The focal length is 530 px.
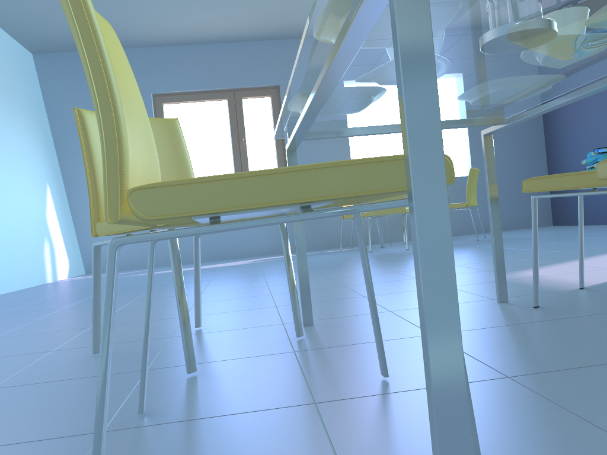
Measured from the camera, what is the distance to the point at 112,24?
528cm

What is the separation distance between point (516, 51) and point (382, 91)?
288 millimetres

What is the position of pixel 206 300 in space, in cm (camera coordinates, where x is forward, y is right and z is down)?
(246, -45, 34)

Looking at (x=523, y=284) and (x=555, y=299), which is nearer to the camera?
(x=555, y=299)

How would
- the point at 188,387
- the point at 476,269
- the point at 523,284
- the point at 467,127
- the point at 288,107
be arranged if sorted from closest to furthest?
the point at 188,387
the point at 288,107
the point at 467,127
the point at 523,284
the point at 476,269

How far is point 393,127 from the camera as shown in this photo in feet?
5.08

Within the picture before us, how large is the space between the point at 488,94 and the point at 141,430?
1046 millimetres

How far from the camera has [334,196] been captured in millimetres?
618

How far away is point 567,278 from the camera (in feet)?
6.78

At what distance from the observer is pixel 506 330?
1.30 metres

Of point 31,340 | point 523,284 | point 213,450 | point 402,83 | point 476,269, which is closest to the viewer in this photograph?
point 402,83

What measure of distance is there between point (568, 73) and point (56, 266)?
505cm

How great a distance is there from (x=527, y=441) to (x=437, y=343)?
13.2 inches

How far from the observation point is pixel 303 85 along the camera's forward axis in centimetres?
102

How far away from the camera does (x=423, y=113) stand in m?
0.46

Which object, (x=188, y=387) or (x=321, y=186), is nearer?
(x=321, y=186)

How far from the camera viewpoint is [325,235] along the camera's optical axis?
6201mm

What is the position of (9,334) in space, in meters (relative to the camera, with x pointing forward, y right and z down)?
(2.02, -1.13, 0.41)

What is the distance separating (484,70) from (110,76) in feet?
2.43

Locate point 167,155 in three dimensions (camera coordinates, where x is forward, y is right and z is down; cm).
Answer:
(164, -42, -22)

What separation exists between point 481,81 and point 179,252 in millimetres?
762

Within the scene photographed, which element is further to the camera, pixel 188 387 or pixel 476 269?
pixel 476 269

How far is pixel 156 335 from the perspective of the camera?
5.54ft
